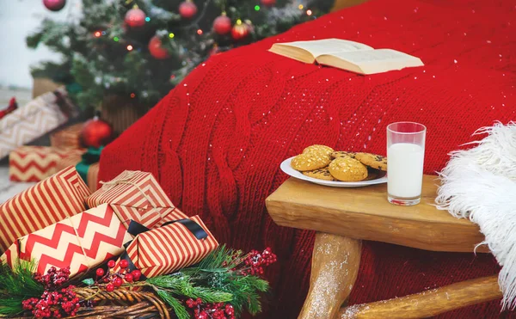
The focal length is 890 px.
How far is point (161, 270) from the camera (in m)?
1.317
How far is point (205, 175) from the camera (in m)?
1.632
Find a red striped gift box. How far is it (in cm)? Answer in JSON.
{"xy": [168, 248], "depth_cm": 133.3}
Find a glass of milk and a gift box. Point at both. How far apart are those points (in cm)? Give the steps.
Glass of milk: at (405, 162), depth ≈ 129.3 cm
Gift box: at (137, 199), depth ≈ 143.8 cm
Gap in the image plane ≈ 41.5 cm
Depth gap = 143.8 − 129.3 = 14.5 cm
Total distance = √(gap in the image plane² + depth gap²) = √(41.5² + 14.5²) = 44.0 cm
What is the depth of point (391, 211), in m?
1.294
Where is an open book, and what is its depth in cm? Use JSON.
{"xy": [347, 56], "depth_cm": 171.6}
